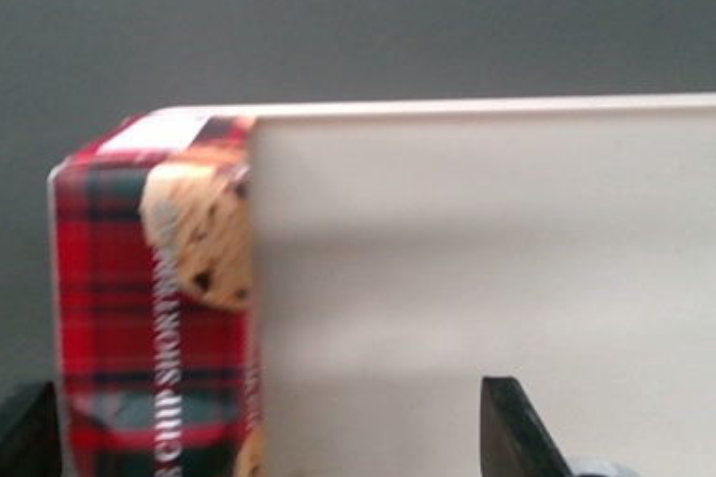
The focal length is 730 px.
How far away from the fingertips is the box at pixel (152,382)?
Roughly 4 cm.
